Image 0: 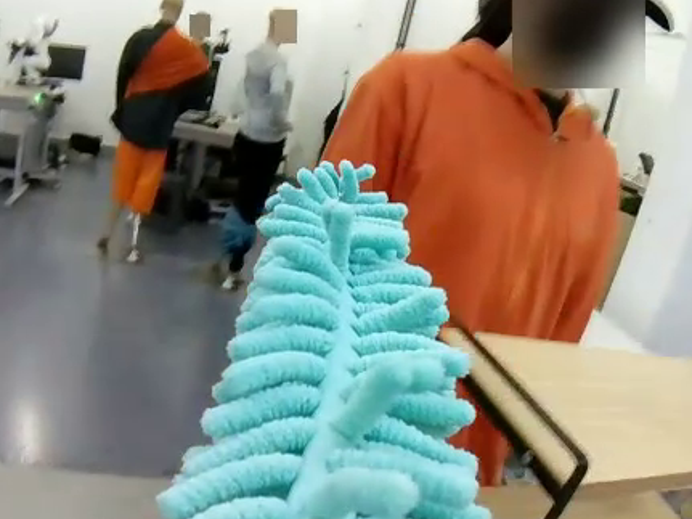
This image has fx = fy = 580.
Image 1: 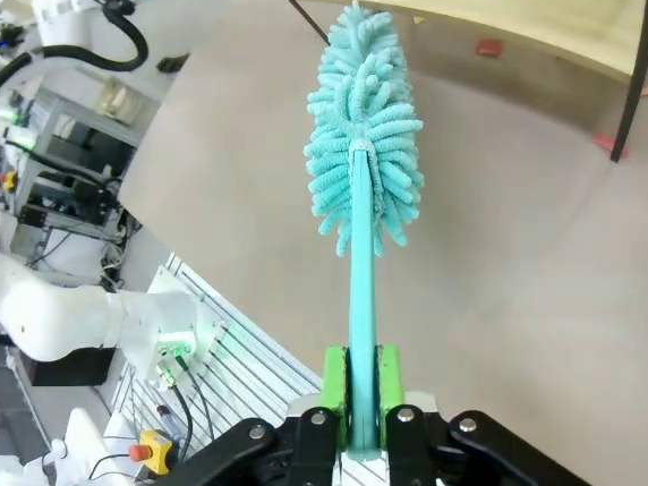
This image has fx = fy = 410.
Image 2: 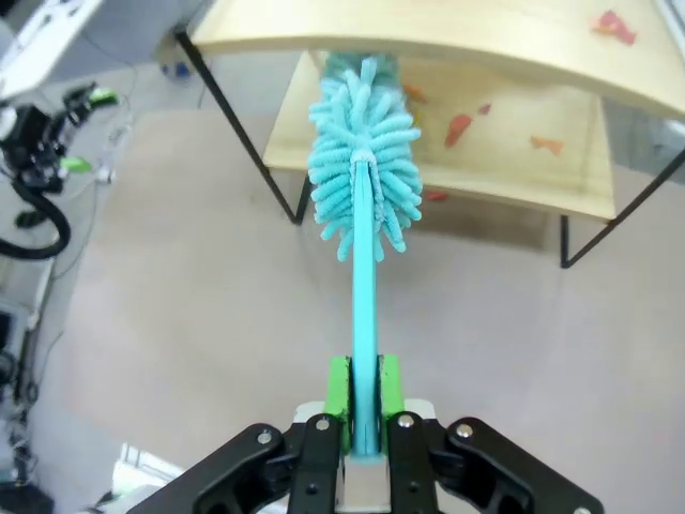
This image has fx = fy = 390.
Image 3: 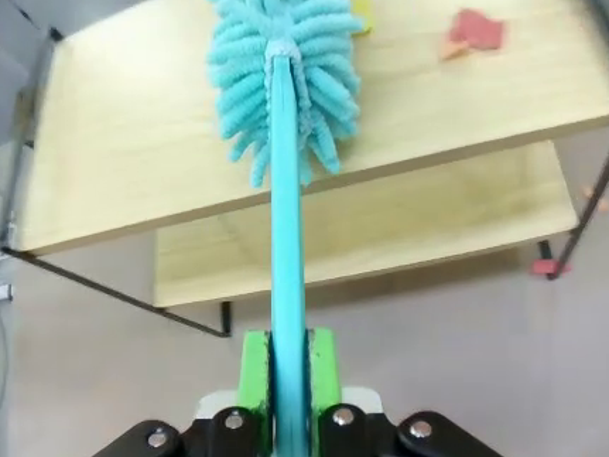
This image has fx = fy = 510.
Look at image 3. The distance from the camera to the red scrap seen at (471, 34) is 0.9 feet.
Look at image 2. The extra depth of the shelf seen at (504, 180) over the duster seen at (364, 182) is 0.6 feet.
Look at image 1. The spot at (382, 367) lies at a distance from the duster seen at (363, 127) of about 0.4 feet.
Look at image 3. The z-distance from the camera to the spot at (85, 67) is 1.2 feet.
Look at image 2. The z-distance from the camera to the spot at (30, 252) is 1.4 feet.
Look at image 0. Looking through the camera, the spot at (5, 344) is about 7.2 feet away.
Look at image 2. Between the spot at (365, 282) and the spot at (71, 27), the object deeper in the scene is the spot at (71, 27).
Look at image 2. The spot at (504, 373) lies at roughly 1.5 feet from the camera.
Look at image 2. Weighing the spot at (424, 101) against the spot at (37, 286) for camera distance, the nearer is the spot at (424, 101).
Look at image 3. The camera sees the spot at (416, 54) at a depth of 0.9 feet.
